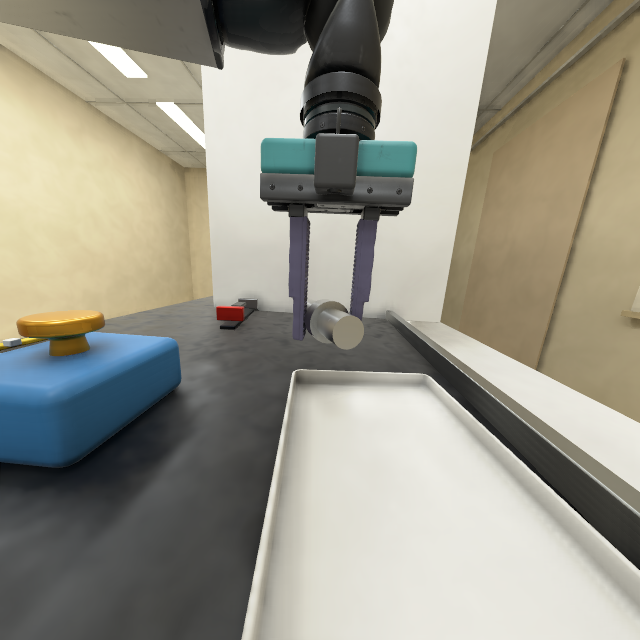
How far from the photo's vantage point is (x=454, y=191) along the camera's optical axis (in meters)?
0.645

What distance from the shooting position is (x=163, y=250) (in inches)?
195.03

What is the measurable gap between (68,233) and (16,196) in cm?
58.2

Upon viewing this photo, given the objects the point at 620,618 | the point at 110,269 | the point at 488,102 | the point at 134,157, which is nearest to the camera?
the point at 620,618

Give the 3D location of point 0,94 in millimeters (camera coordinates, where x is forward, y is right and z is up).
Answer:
(2471, -3481, 2457)

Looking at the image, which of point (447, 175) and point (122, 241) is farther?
point (122, 241)

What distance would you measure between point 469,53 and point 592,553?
0.950m

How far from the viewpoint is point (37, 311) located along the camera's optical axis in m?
2.902

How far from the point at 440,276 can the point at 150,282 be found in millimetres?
5563

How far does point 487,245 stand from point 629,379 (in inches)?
80.21

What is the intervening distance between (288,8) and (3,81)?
479.7 cm

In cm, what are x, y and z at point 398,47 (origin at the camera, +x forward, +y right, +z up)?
(58.2, 20.1, 69.9)

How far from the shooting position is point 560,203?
6.764 ft

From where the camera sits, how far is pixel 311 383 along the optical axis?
29.5cm

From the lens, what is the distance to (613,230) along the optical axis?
5.530 feet

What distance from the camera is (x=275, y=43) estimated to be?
183 mm

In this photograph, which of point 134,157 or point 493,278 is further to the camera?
point 134,157

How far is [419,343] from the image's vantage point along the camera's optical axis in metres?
0.444

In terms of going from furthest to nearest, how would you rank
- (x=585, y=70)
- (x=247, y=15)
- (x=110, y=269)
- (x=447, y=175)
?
(x=110, y=269)
(x=585, y=70)
(x=447, y=175)
(x=247, y=15)

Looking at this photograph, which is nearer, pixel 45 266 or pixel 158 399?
pixel 158 399

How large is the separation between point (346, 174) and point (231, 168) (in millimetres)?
667

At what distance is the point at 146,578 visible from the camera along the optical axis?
4.36 inches

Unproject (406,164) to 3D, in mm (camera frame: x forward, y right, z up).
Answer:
(183, 70, 125)
